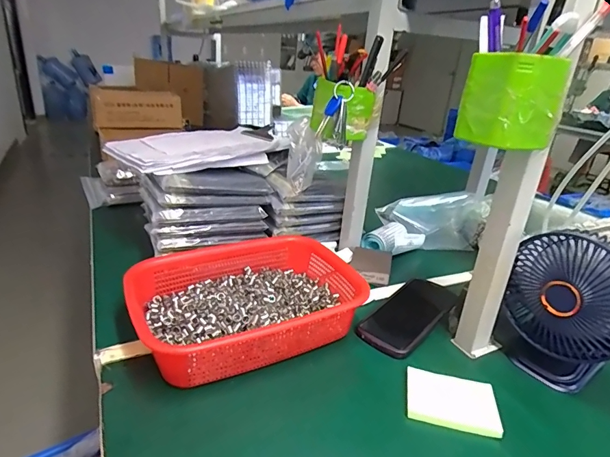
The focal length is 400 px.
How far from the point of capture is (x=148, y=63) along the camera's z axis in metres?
2.148

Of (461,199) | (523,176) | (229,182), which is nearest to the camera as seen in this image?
(523,176)

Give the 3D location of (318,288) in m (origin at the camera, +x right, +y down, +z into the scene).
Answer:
(0.019, 0.089, 0.591)

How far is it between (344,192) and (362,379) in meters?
0.375

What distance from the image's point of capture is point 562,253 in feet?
1.563

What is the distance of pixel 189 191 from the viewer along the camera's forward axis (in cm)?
64.4

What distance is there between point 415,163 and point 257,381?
1.518m

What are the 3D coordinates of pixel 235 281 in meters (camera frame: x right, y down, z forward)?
(-0.103, 0.078, 0.589)

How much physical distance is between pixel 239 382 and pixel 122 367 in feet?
0.452

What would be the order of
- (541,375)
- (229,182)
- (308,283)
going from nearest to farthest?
(541,375), (308,283), (229,182)

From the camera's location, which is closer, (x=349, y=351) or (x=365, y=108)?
(x=349, y=351)

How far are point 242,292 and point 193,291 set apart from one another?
0.249ft

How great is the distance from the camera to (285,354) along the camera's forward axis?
478mm

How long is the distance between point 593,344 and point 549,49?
0.325m

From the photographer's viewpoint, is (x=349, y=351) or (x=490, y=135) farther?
(x=349, y=351)

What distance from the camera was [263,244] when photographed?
0.627m

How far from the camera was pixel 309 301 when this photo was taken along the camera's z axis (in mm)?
563

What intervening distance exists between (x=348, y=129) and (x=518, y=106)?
305 mm

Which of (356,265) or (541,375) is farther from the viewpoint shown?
(356,265)

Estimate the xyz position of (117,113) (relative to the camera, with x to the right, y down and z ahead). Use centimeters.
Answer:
(-61.5, -37.8, 130.7)

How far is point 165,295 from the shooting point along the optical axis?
0.550 metres

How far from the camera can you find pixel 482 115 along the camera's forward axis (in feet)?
1.253

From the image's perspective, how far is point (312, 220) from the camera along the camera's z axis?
0.748m
